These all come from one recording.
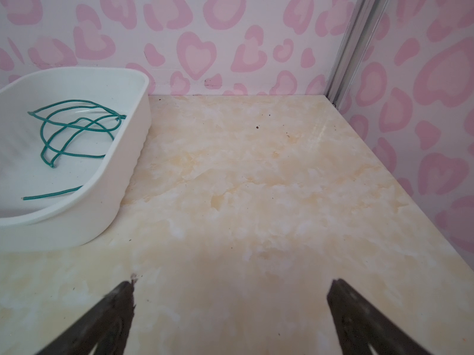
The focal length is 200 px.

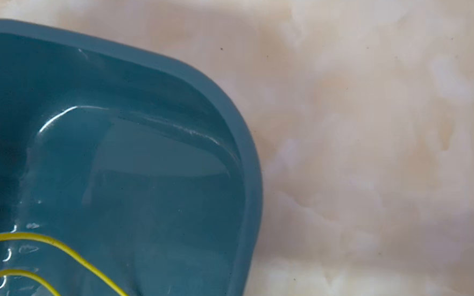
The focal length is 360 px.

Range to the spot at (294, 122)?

approx. 18.8 centimetres

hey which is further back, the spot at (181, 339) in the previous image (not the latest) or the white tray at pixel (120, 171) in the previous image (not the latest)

the white tray at pixel (120, 171) in the previous image (not the latest)

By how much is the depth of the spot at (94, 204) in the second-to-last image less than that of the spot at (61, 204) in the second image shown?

5.0 centimetres

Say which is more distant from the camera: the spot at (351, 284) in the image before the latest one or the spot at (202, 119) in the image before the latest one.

the spot at (202, 119) in the image before the latest one

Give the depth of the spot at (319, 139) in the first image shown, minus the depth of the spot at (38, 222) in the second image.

10.9 centimetres

